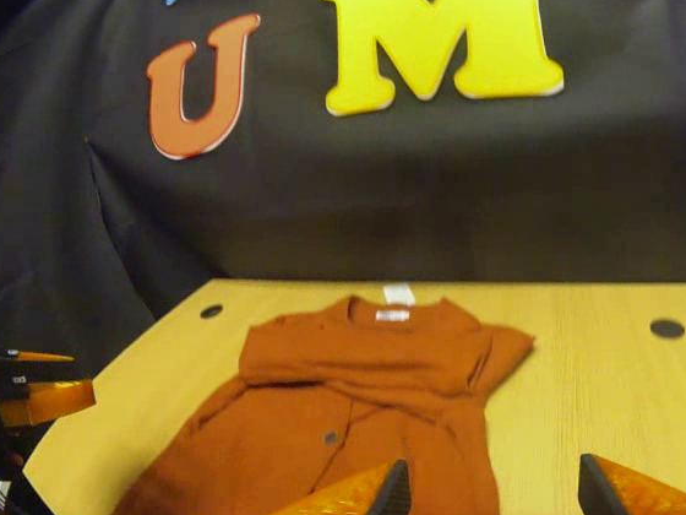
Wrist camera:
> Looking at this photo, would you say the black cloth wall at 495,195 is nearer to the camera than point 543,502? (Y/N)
N
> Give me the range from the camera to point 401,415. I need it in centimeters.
Roughly 39.9 cm.
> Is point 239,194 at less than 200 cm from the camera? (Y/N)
Y
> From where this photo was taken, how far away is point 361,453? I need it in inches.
14.0 in or so.
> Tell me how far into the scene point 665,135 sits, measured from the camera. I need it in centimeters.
Estimated at 38.1 cm.
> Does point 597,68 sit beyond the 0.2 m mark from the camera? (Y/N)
Y
